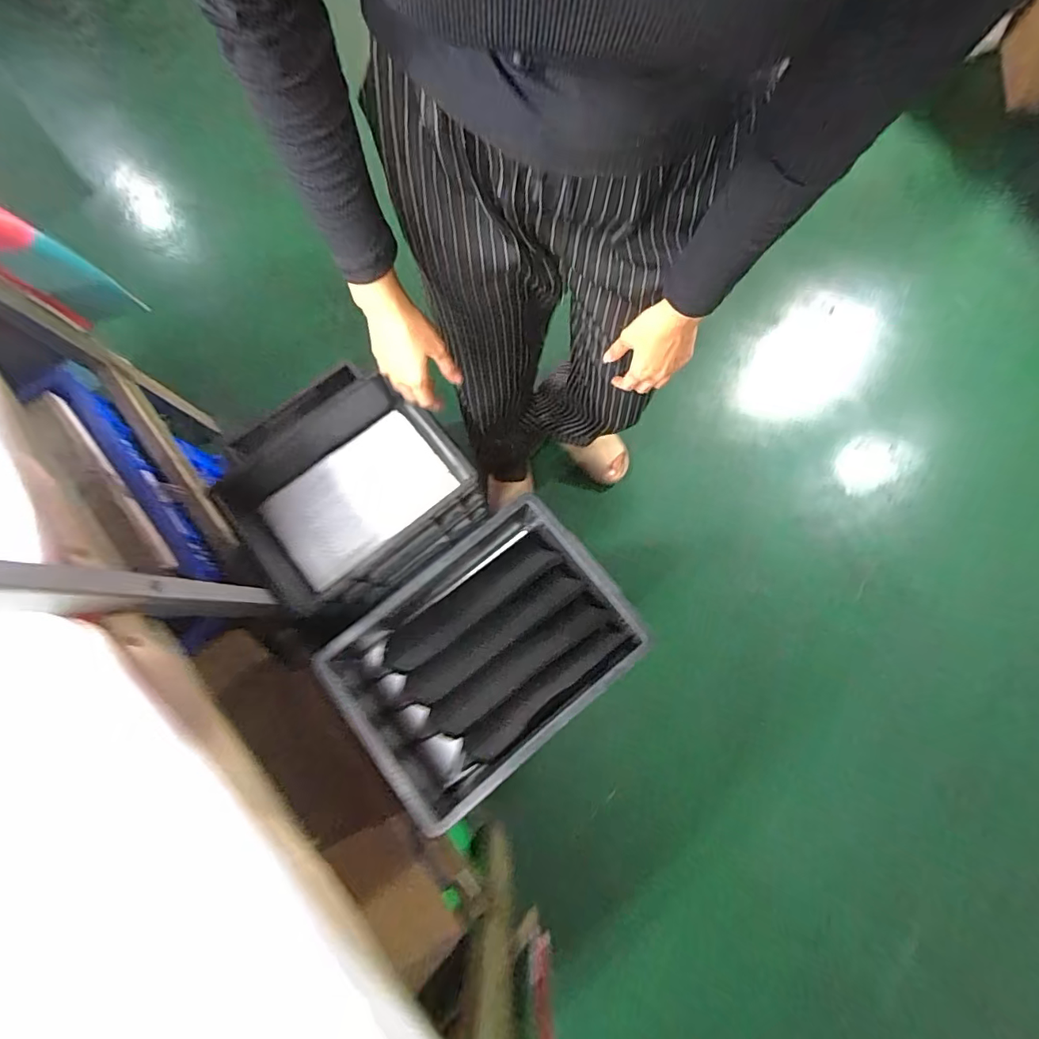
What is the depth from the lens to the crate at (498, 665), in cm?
64.6
